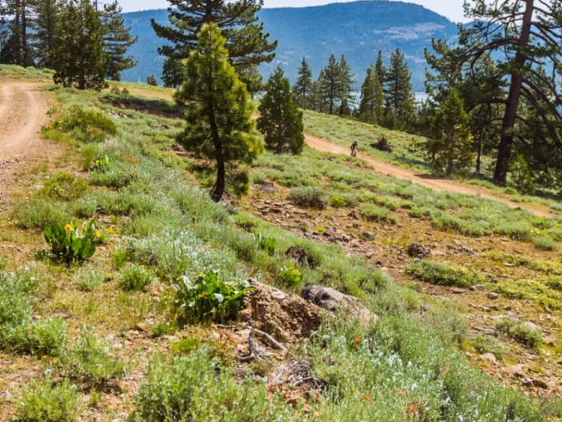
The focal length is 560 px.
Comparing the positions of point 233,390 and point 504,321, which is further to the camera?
point 504,321

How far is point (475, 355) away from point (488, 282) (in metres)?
5.19

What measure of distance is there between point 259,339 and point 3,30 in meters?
83.7

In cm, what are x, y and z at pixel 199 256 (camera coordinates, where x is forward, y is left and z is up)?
(897, 131, -69)

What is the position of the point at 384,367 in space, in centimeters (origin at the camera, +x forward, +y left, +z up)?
(678, -119, -179)

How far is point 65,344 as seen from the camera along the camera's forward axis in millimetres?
6072

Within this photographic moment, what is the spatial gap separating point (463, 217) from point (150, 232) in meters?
15.8

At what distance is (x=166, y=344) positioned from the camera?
656cm

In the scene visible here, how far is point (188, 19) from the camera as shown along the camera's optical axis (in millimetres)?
35584

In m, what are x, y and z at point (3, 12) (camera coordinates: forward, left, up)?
(62.81, 32.21, 23.07)

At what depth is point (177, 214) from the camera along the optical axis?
11704 mm

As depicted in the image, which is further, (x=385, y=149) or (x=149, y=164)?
(x=385, y=149)

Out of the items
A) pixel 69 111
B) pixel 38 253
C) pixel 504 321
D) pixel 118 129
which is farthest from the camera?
pixel 69 111

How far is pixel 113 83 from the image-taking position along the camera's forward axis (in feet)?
174

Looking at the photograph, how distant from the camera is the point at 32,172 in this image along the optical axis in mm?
13601

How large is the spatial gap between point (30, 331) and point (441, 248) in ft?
47.6

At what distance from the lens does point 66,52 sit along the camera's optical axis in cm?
4248

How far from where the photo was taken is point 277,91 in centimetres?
3517

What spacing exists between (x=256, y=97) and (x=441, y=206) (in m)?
27.0

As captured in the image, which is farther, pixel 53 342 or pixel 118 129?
pixel 118 129

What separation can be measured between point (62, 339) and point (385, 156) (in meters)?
38.9

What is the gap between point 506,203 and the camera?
2818 centimetres

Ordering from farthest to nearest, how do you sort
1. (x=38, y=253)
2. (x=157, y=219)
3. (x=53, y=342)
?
1. (x=157, y=219)
2. (x=38, y=253)
3. (x=53, y=342)
